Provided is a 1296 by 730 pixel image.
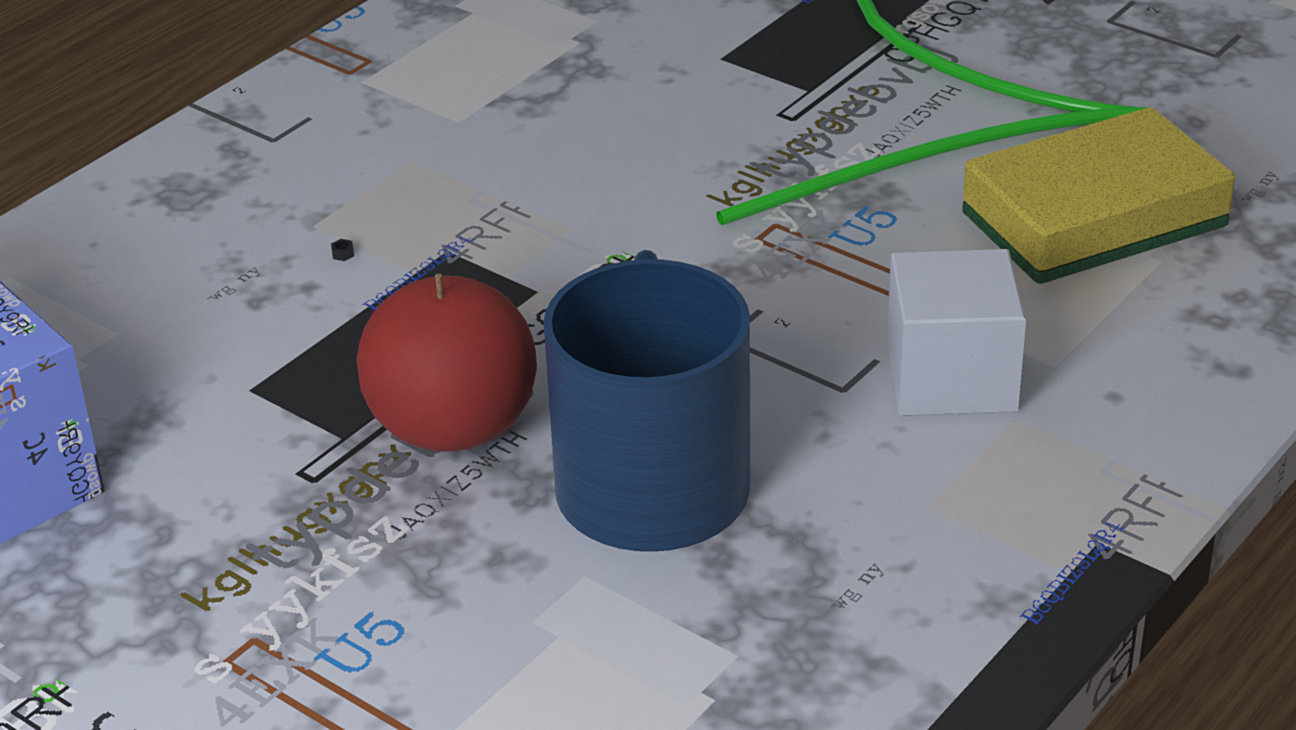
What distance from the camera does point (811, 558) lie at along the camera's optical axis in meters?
0.889

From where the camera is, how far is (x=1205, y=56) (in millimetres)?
1170

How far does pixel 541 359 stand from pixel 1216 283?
294mm

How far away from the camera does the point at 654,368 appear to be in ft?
3.061

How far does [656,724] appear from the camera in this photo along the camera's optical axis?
824mm

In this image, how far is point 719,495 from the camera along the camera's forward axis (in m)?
0.890

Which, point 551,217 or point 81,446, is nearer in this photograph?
point 81,446

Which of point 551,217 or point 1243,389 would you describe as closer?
point 1243,389

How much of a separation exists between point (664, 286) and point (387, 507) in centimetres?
13.8

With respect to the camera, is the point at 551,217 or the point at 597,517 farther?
the point at 551,217

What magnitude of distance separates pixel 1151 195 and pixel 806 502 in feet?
0.752

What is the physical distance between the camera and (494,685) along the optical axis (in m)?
0.841

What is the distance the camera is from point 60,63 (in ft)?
9.600

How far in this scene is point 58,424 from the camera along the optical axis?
89.8 cm

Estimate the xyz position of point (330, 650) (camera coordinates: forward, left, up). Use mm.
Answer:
(857, 115, -103)

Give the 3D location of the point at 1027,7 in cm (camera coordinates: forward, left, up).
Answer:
(121.3, -19.4, 18.3)

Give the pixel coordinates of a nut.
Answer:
(342, 249)

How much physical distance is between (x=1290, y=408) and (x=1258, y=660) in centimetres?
116.4
